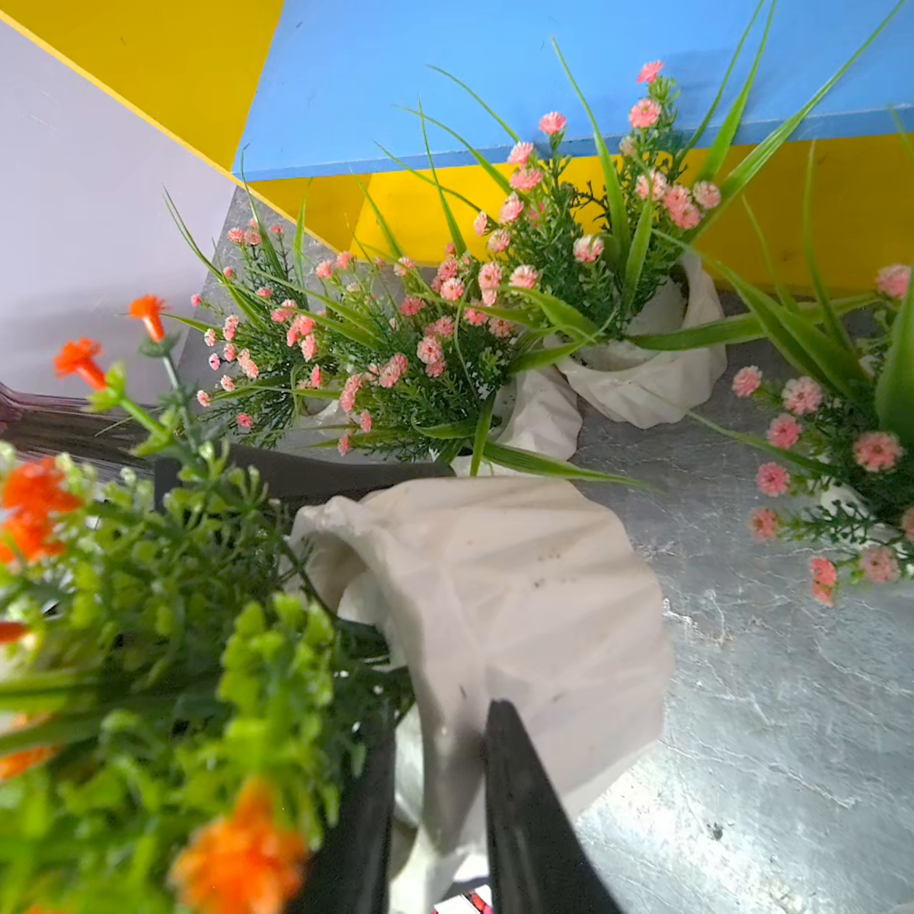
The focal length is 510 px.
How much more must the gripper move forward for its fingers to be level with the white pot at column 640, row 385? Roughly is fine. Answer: Approx. 0.19 m.
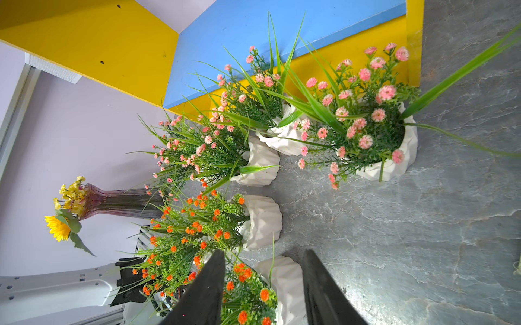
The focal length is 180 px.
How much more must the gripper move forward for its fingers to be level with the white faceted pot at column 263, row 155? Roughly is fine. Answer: Approx. 0.24 m.
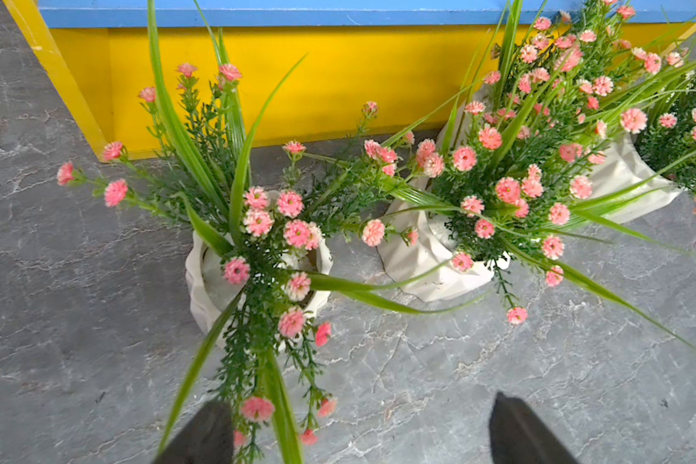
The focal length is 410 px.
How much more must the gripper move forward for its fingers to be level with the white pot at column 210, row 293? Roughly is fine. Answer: Approx. 0.11 m.
